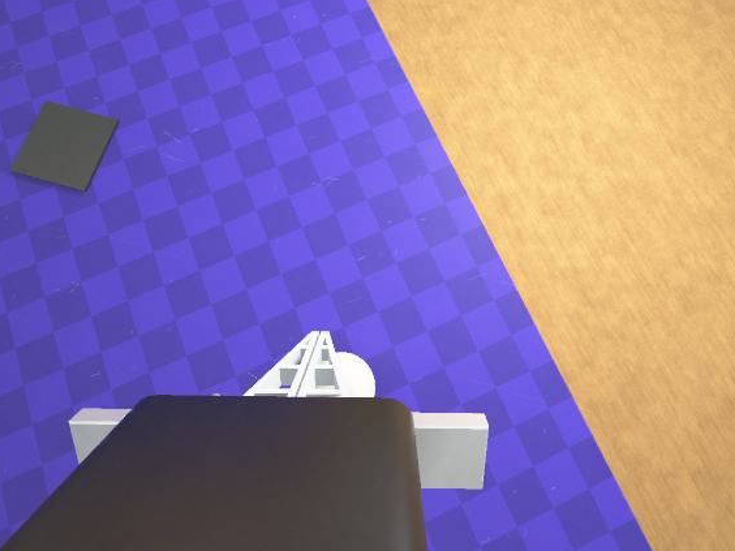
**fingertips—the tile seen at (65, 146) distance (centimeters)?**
37.9 cm

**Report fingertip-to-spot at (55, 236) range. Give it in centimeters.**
34.4 cm

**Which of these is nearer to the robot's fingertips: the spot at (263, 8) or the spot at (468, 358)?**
the spot at (468, 358)

